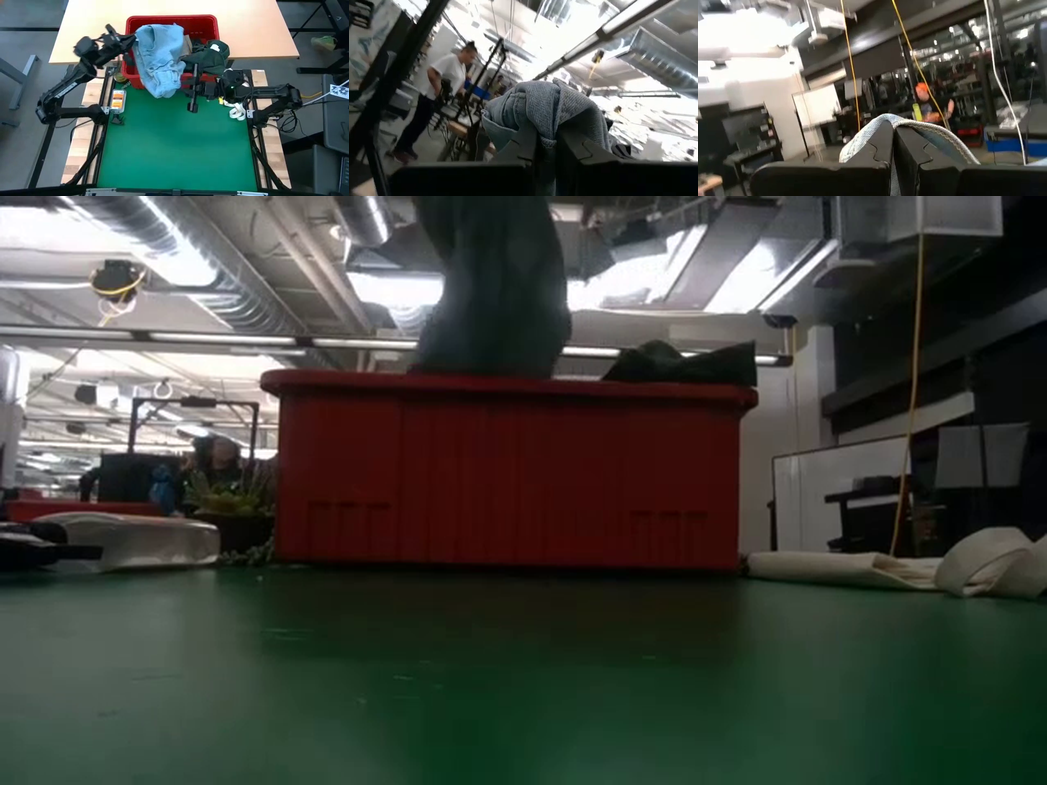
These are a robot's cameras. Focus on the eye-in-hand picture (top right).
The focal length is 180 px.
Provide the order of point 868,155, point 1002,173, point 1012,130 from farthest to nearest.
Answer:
point 1012,130, point 868,155, point 1002,173

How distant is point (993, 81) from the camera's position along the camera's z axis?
101.0 cm

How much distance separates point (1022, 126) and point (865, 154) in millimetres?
1200

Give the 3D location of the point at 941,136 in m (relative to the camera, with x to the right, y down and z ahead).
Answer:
(0.039, 0.022, 0.102)

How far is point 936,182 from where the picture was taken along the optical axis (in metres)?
0.048

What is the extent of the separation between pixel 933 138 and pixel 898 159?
2.8 centimetres

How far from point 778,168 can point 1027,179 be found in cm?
4.9

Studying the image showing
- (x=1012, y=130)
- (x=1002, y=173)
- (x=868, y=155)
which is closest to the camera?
(x=1002, y=173)

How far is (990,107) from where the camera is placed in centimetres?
102.5

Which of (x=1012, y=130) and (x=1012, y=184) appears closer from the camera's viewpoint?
(x=1012, y=184)

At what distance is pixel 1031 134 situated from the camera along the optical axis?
34.22 inches

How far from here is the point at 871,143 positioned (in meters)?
0.074

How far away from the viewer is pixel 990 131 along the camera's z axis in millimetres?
1013

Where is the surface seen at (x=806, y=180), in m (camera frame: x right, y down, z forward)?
(-0.014, 0.016, 0.036)

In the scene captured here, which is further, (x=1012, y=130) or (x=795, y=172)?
(x=1012, y=130)

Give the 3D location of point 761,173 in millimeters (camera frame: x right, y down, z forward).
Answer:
(-23, 15, 36)

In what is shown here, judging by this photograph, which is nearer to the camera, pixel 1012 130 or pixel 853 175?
pixel 853 175

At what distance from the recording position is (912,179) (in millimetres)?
64

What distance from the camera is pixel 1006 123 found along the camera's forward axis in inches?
39.65

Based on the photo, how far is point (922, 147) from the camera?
0.070 meters

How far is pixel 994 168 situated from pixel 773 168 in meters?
0.044

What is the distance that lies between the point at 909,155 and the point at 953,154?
0.048 metres
